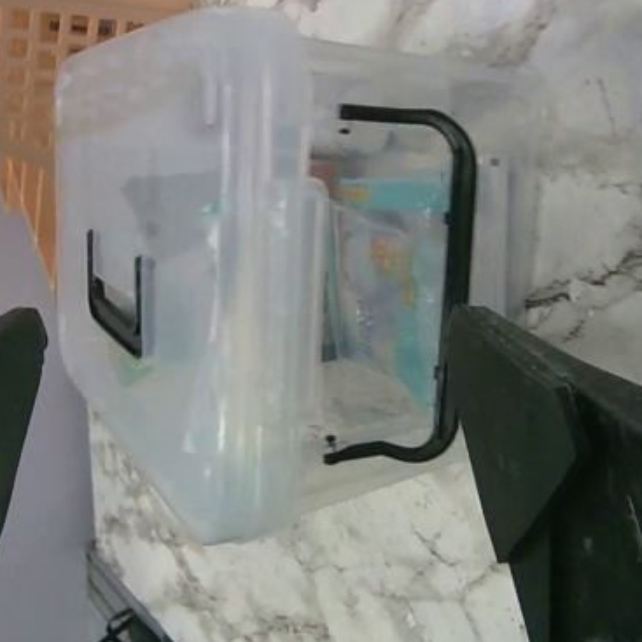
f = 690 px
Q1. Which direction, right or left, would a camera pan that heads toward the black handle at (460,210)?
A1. Right.

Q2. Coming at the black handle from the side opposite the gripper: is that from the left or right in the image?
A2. Right.

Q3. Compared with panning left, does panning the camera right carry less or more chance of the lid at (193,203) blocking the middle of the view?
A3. Less.

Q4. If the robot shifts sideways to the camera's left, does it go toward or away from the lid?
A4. Toward.

